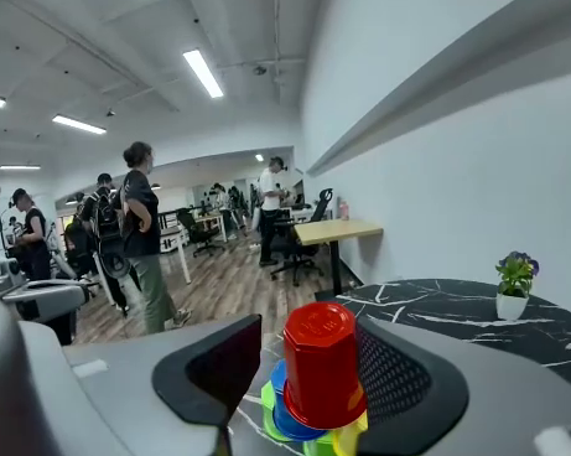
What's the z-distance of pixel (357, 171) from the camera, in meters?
1.596 m.
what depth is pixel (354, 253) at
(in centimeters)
That's 192.5 cm.
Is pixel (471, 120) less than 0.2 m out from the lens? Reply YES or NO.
NO
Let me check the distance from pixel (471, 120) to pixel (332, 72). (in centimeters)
139.8 cm or so.
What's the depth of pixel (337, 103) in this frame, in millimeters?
Somewhere near 1395 mm.
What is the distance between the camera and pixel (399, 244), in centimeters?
I'd estimate 105.9 cm.
